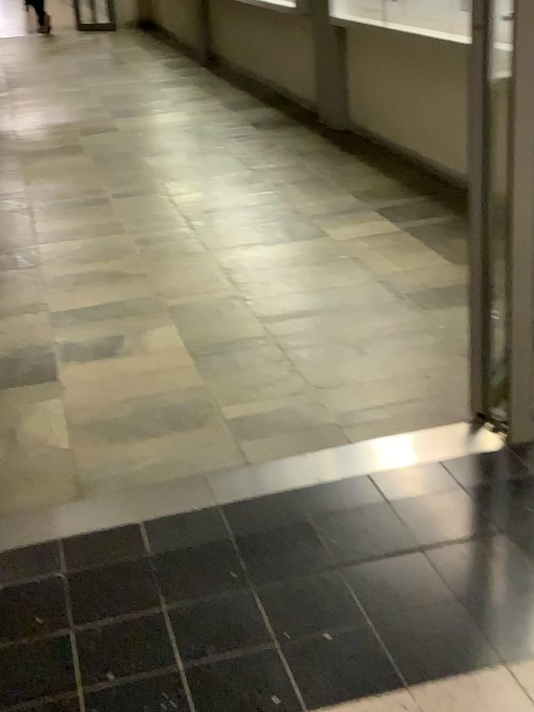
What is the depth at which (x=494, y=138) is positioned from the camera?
2612 millimetres

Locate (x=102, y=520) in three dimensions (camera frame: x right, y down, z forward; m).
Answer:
(-0.41, 0.41, 2.59)

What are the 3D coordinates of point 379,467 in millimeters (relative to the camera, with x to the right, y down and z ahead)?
(297, 294, 2723)

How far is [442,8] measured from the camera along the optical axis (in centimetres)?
472

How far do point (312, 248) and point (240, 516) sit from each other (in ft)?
6.95

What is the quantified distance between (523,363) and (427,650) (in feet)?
3.25

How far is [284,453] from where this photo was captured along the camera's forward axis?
2.83 metres

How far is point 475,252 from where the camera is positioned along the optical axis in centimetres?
274

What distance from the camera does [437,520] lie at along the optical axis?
2489mm

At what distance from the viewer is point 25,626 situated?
2.24m

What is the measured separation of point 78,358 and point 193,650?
1.61 metres

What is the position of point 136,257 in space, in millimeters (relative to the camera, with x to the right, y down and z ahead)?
(-586, -439, 4514)

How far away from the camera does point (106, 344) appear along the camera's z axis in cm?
364

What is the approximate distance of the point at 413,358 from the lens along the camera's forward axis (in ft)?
11.0

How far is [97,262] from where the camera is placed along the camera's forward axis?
4.48m
